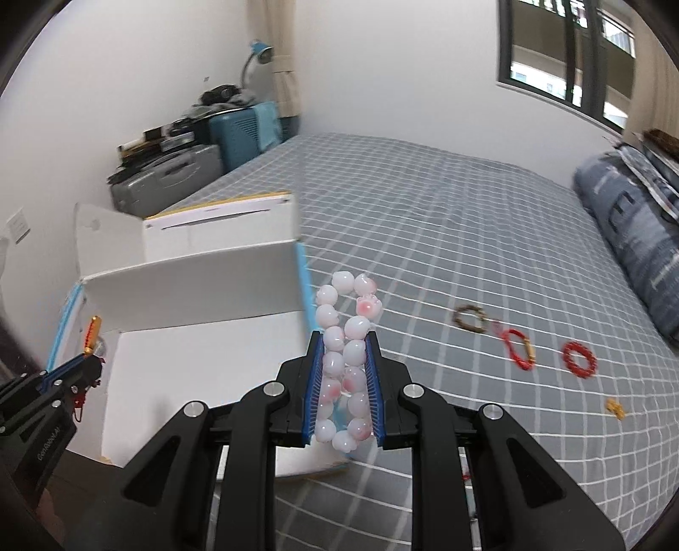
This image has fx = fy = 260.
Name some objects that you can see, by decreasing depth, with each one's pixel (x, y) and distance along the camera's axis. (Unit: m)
- gray tool case: [171, 178], 0.726 m
- brown bead bracelet: [480, 313], 0.376 m
- white cardboard box: [207, 303], 0.317 m
- red cord bracelet: [525, 365], 0.290 m

